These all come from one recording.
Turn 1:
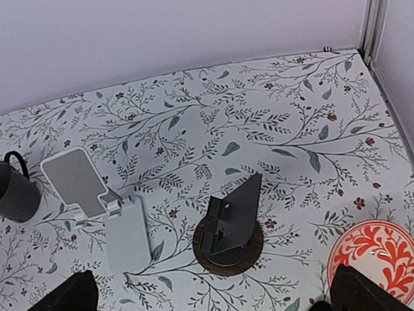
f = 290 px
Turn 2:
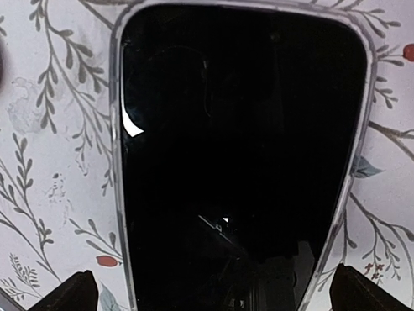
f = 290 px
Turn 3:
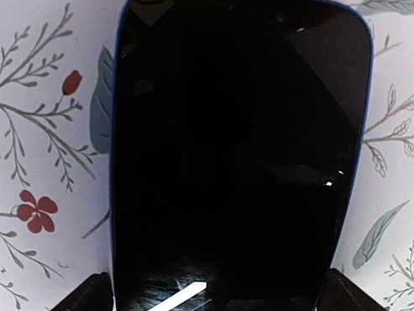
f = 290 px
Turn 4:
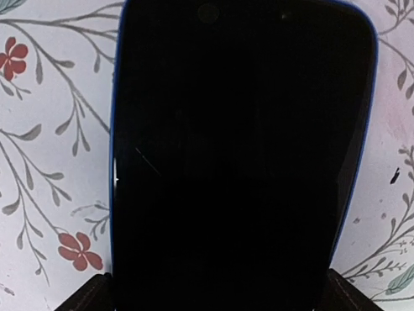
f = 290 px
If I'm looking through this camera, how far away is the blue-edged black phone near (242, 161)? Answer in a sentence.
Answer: That's 3.3 in.
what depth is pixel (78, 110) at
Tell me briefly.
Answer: Around 3.3 in.
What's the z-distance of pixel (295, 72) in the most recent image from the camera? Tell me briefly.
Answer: Close to 3.0 in.
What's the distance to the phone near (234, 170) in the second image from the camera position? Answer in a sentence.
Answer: It's about 3.3 in away.
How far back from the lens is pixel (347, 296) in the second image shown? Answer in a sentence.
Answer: The camera is 3.2 in from pixel (347, 296) in the second image shown.
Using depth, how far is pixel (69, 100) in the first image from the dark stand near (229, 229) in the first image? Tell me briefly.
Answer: Straight line: 20.1 in.
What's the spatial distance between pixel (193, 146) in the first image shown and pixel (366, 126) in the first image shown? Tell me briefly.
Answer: Somewhere around 11.1 in.
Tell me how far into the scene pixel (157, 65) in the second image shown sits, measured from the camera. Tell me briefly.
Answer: Approximately 2.9 in.
